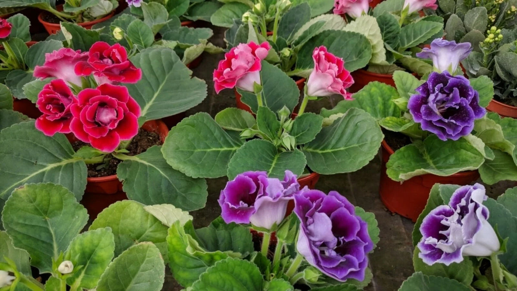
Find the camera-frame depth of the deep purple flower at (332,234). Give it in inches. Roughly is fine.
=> 22 inches
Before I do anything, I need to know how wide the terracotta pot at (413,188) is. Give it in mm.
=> 122 millimetres
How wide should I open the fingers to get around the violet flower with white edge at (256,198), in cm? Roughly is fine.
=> 8 centimetres
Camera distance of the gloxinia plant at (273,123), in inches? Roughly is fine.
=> 31 inches
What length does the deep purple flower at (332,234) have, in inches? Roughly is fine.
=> 4 inches
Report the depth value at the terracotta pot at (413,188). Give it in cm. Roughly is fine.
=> 83 centimetres
